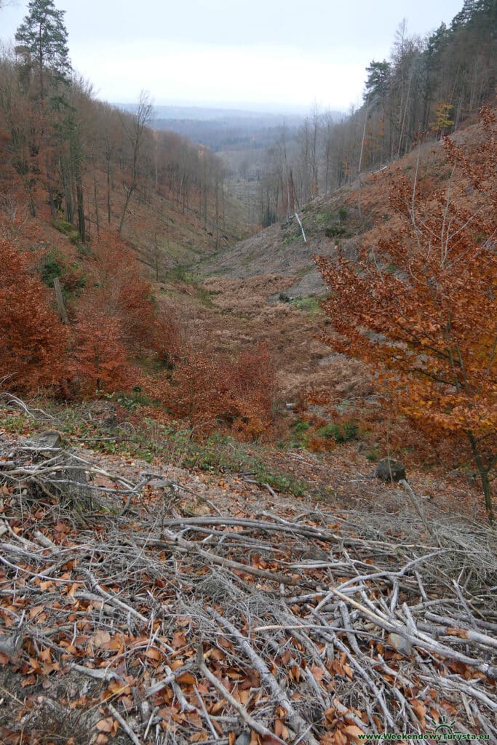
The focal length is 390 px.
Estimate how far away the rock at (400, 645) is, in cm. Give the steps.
Edges: (388, 636), (412, 652)
Actual size ≈ 20.1 cm
Size in pixels = √((412 − 388)² + (652 − 636)²) = 29 px
Distance = focal length × actual size ÷ size in pixels = 390 × 20.1 ÷ 29 = 270.3 cm
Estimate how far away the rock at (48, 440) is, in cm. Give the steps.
Edges: (32, 440), (64, 440)
Actual size ≈ 34.1 cm
Size in pixels = 64 − 32 = 32 px
Distance = focal length × actual size ÷ size in pixels = 390 × 34.1 ÷ 32 = 415.6 cm
